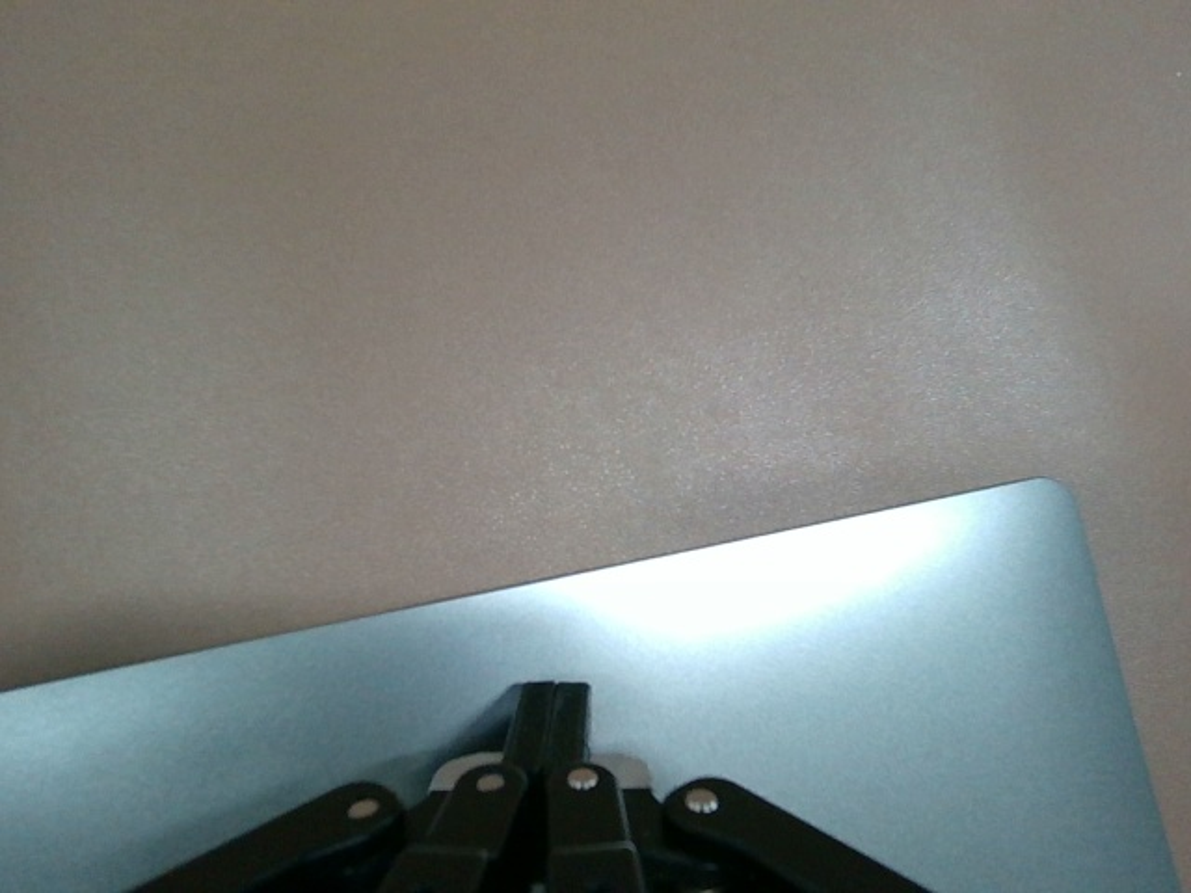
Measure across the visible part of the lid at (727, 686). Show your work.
Physical size: about 26.0 cm
Edge pixels: (45, 686), (1123, 686)
Size in the image = 1123 - 45 = 1078 px
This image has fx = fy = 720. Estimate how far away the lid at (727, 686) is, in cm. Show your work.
Depth = focal length * physical size / size in the image = 720 * 26.0 / 1078 = 17.4 cm
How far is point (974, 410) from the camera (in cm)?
19.9
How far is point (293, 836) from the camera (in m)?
0.10
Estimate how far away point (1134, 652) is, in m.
0.20
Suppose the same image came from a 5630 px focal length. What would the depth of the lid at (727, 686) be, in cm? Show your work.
Depth = focal length * physical size / size in the image = 5630 * 26.0 / 1078 = 135.8 cm
